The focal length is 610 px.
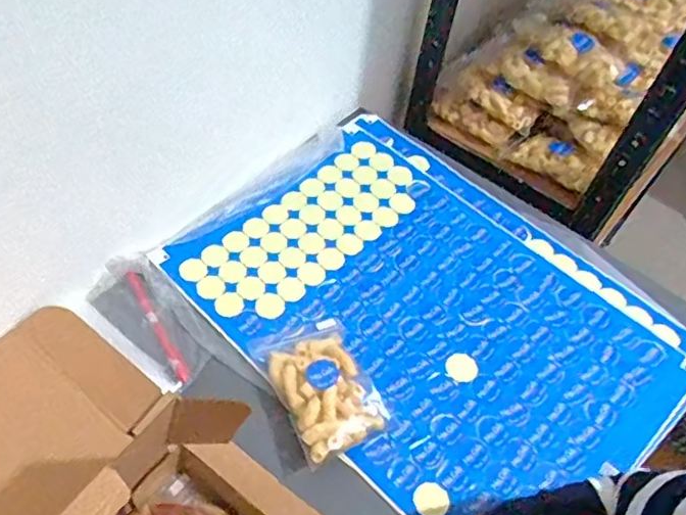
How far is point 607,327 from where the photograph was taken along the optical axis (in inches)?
24.69

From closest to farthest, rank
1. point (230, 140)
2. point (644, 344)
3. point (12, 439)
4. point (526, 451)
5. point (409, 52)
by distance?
point (12, 439)
point (526, 451)
point (644, 344)
point (230, 140)
point (409, 52)

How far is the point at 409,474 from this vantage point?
52.4cm

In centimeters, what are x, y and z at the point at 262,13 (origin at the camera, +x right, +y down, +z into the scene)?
(-8.8, -26.4, 66.4)

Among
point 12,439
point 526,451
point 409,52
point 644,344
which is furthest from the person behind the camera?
point 409,52

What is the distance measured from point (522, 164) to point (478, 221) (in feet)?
0.46

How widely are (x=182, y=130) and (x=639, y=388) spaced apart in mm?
528

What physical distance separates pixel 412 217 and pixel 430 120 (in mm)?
195

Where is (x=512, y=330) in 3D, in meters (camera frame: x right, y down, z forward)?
(0.168, 0.073, 0.617)

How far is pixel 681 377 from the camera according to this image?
59.1cm

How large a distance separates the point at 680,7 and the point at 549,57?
21.9cm

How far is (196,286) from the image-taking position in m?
0.62

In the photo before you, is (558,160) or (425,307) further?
(558,160)

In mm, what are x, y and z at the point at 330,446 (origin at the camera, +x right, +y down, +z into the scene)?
(-11, 159, 505)

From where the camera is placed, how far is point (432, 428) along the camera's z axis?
0.55 m

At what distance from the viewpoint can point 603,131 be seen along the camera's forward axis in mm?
748

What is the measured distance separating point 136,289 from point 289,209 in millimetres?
195

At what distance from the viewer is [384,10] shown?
71.0 cm

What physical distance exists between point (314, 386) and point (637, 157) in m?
0.42

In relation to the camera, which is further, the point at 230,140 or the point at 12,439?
the point at 230,140

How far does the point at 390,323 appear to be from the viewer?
0.61m

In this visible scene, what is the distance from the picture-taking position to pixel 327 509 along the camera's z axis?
0.51m

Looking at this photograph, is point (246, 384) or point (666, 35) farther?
point (666, 35)
